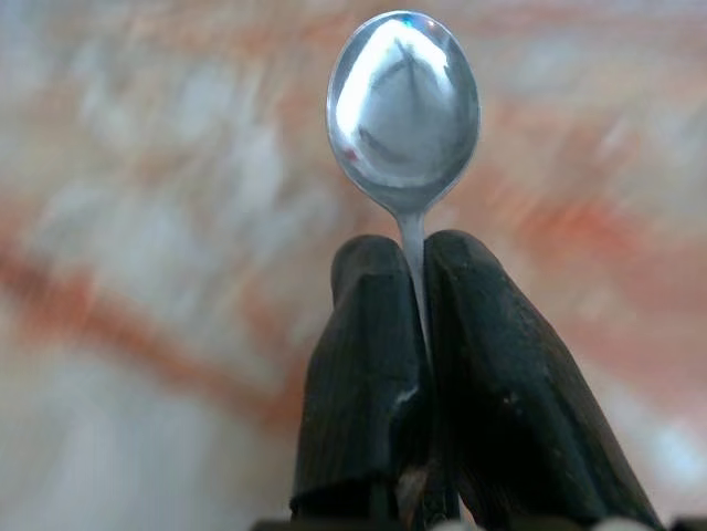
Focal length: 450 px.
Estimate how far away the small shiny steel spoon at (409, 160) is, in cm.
11.9
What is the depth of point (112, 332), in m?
0.140
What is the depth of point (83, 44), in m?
0.260
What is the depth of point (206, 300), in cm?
15.0
